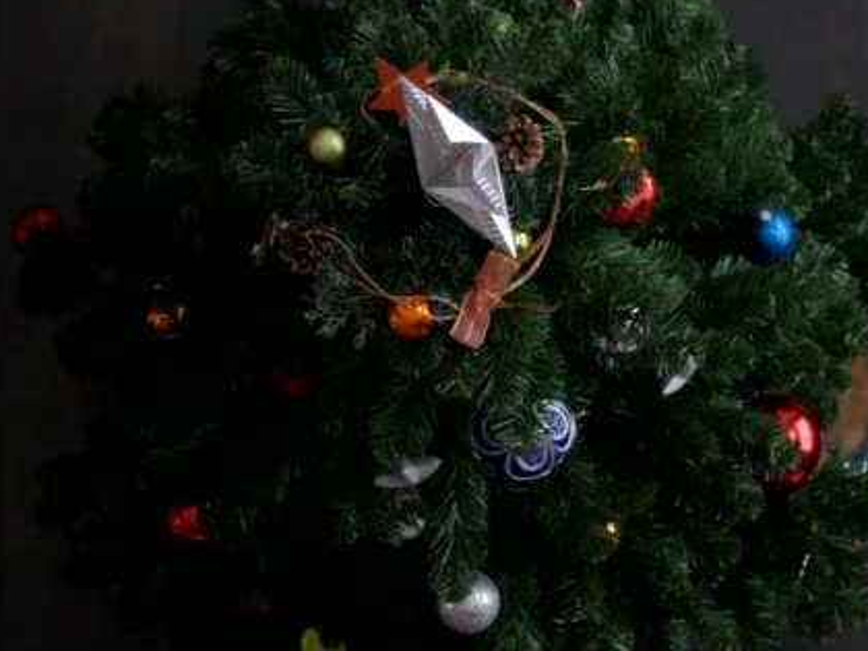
Prompt: Report the longest visible dimension of the red bauble at <798, 437>. Answer in cm. A rough figure will do.
Response: 7cm

Prompt: Figure out the length of the white paper ornament at <457, 168>. Answer in cm. A rough figure will do.
Response: 13cm

Prompt: The red bauble at <798, 437> to the white paper ornament at <457, 168>, how far (cm)? A rough figure will do.
Response: 47cm

Prompt: how wide would u say the blue bauble at <538, 453> is
Answer in cm. A rough figure will do.
Response: 7cm

Prompt: How far back from the lens is the white paper ornament at <457, 168> (cm)? A rough figure will do.
Response: 100cm

Prompt: Which has the larger distance to the camera, the red bauble at <798, 437> or the blue bauble at <538, 453>?
Response: the red bauble

